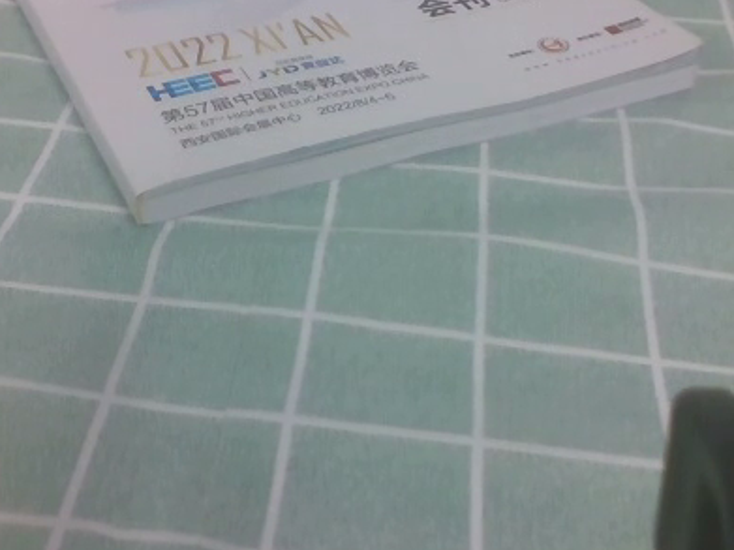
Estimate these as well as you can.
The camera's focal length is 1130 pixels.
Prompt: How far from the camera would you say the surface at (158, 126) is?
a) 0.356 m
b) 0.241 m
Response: a) 0.356 m

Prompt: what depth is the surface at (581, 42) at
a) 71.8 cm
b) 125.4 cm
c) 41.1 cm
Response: c) 41.1 cm

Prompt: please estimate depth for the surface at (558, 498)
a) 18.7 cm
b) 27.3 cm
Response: b) 27.3 cm

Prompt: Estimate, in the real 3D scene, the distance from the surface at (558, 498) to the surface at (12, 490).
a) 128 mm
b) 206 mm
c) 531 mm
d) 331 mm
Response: a) 128 mm

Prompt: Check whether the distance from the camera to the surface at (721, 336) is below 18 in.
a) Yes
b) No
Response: a) Yes

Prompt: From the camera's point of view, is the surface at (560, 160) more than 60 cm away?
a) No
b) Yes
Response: a) No

